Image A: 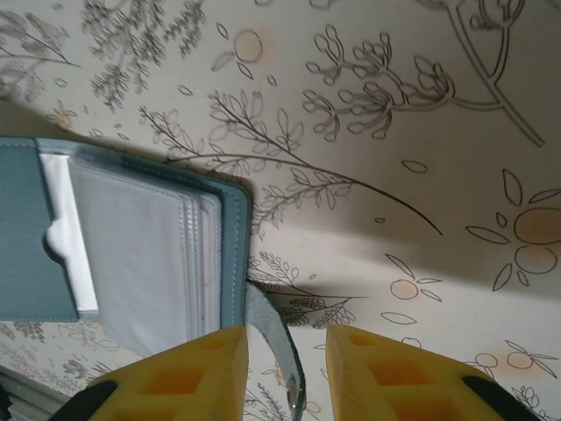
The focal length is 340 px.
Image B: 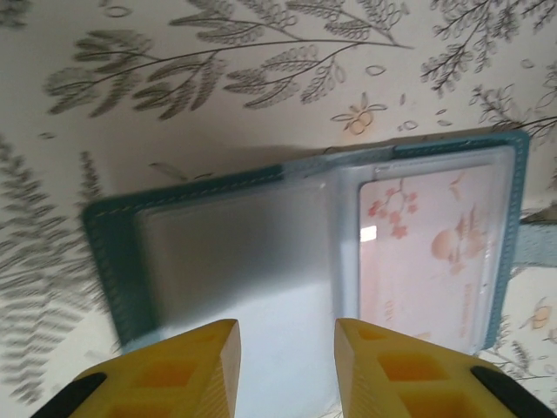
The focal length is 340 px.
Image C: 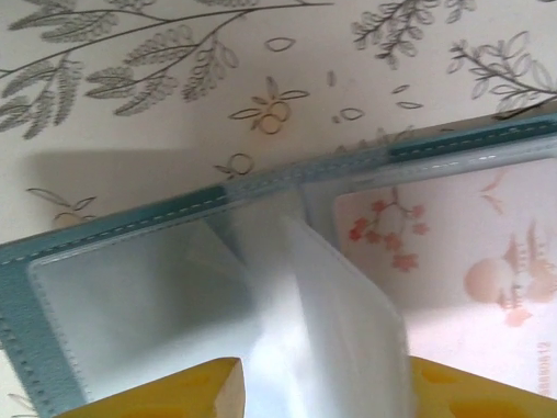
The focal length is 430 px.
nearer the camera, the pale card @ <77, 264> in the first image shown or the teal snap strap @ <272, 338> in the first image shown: the teal snap strap
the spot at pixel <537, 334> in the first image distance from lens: 10.0 centimetres
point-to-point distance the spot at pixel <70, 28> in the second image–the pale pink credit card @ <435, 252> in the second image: 13.9 centimetres
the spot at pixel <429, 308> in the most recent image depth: 11.0 centimetres
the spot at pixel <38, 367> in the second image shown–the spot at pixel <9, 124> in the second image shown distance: 8.3 centimetres
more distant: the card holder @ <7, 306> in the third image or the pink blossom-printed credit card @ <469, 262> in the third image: the card holder
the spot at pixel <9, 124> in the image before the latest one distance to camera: 9.3 centimetres
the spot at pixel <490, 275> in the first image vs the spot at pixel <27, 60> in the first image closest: the spot at pixel <490, 275> in the first image
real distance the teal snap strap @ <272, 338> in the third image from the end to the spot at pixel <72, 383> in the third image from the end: 22.0 centimetres
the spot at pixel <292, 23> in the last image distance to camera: 10.0 centimetres
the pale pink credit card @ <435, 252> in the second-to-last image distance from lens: 13.1 centimetres
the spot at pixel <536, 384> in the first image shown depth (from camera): 10.6 centimetres
